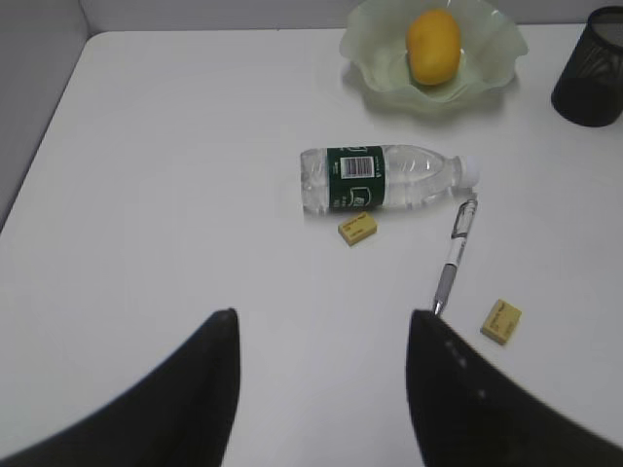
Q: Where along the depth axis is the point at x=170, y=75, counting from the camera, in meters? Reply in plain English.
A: The camera is separated from the point at x=170, y=75 by 0.620 meters.
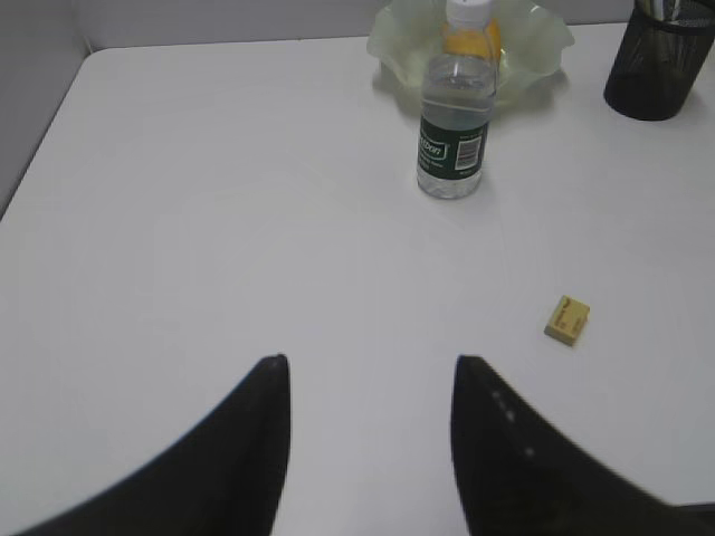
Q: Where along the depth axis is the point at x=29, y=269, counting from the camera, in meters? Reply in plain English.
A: The camera is separated from the point at x=29, y=269 by 0.448 meters.
